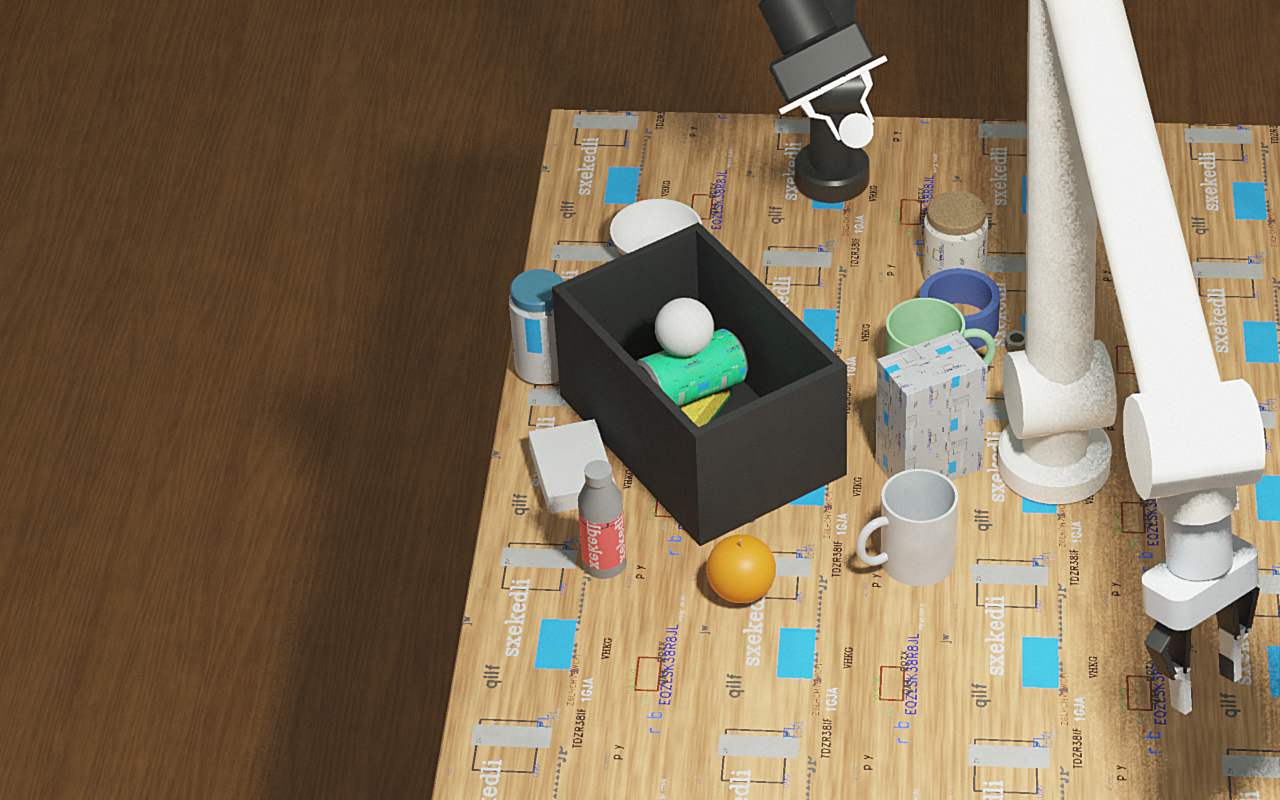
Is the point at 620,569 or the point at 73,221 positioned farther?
the point at 73,221

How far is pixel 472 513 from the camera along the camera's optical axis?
14.650 ft

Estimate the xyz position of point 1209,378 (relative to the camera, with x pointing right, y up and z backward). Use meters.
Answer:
(0.521, 0.020, -2.898)

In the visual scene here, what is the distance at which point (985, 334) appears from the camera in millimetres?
3655

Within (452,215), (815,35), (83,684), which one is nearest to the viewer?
(815,35)

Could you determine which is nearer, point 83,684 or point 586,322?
point 586,322

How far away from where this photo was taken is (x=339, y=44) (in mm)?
5282

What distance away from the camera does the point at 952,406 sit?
3516mm

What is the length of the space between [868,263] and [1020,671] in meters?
0.684

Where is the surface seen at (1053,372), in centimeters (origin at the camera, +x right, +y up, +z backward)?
(45.2, 3.0, -346.8)

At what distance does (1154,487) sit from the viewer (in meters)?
2.866

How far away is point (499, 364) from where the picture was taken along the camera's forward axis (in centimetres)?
469.0

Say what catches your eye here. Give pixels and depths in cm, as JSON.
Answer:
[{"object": "jar", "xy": [955, 233], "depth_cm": 376.1}, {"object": "cylinder", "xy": [855, 130], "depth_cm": 351.9}]

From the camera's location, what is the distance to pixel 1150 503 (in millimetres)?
3558

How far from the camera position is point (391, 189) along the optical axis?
16.399ft

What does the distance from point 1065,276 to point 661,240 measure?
1.671ft

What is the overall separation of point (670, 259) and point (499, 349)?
106.9cm

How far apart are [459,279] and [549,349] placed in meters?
1.156
